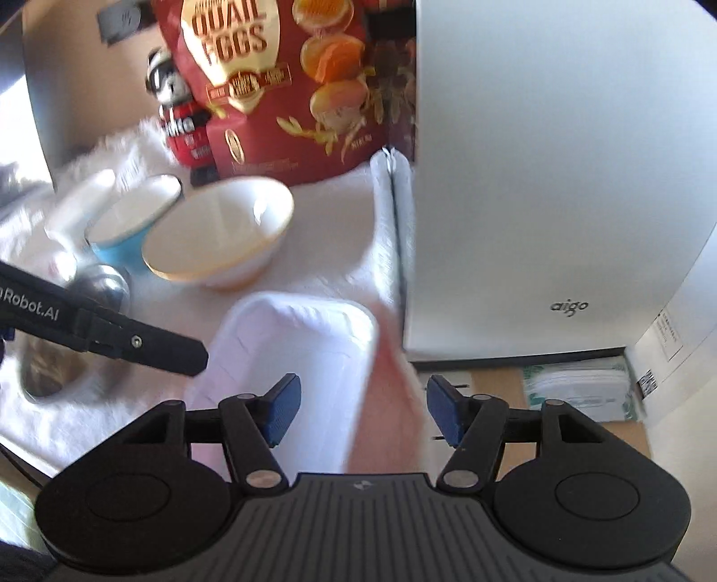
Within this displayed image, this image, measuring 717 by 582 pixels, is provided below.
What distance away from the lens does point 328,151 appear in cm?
40.7

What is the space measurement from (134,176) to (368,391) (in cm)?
54.5

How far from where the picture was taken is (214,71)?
0.979ft

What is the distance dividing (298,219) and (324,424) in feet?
0.821

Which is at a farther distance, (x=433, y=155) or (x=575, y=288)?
(x=575, y=288)

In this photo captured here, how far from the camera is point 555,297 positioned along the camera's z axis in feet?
0.587

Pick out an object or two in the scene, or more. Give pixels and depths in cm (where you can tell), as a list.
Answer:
- steel bowl (56, 369)
- white rectangular plastic tray (296, 354): 26.4 cm
- white plate (76, 206)
- blue bowl (132, 222)
- red quail-egg bag (287, 90): 33.3 cm
- red panda bottle (179, 112): 34.9 cm

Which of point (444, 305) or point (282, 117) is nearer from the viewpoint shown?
point (444, 305)

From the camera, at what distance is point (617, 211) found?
12.8 cm

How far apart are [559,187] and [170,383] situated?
309 millimetres

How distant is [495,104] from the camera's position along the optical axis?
0.098 meters

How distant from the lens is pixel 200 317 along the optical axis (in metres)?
0.296

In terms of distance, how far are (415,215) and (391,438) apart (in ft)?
0.486

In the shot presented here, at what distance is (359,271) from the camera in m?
0.316

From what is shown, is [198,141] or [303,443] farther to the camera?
[198,141]

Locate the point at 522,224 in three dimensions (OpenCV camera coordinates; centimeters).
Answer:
(7.4, -3.6, 13.9)

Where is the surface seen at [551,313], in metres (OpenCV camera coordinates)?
(0.122, 0.007, 0.191)

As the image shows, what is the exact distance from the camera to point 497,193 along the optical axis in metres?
0.127
